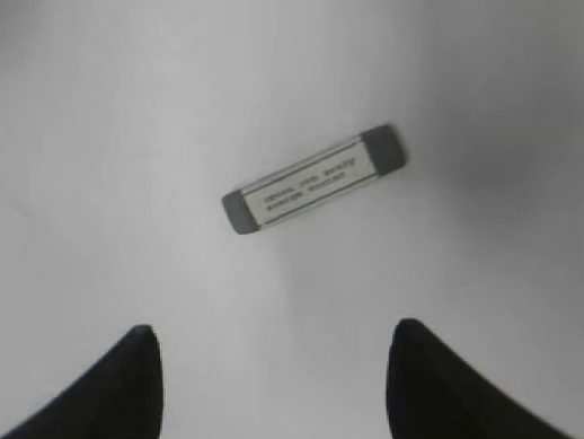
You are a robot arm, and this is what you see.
true length of the eraser located at (316, 180)	6 cm.
lens-to-eraser located at (316, 180) distance	18 cm.
